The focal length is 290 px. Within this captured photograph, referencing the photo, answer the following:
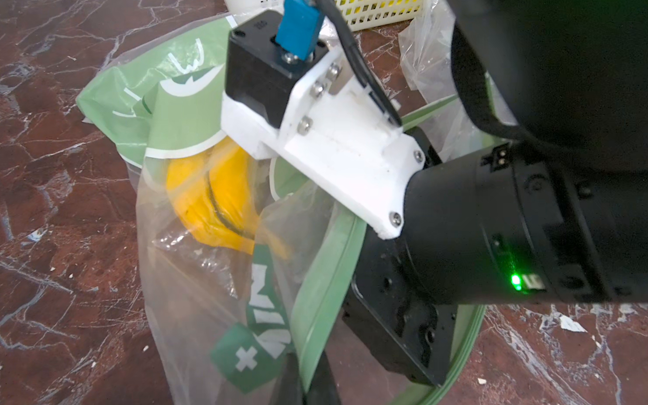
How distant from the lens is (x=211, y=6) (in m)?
0.364

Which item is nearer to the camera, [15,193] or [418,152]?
[418,152]

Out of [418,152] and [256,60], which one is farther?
[418,152]

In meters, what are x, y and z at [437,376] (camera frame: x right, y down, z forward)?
(0.044, 0.064, 0.120)

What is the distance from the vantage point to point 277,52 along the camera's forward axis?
104 millimetres

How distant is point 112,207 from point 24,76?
0.651 feet

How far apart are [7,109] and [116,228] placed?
183 millimetres

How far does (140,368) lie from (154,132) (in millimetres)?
141

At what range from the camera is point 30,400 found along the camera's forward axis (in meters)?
0.162

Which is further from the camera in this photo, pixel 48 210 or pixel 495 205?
pixel 48 210

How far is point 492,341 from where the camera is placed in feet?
0.668

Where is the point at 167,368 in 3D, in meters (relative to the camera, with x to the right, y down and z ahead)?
(-0.097, 0.095, 0.177)

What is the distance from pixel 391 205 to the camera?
4.44 inches

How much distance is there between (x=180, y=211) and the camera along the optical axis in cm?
19.8

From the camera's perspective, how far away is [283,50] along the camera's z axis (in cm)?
10.5

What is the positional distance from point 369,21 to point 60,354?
1.303 feet

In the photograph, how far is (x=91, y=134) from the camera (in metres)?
0.255

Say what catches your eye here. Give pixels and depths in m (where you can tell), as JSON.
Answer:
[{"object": "yellow banana", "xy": [207, 202], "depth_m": 0.194}, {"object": "zip-top bag", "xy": [207, 300]}]
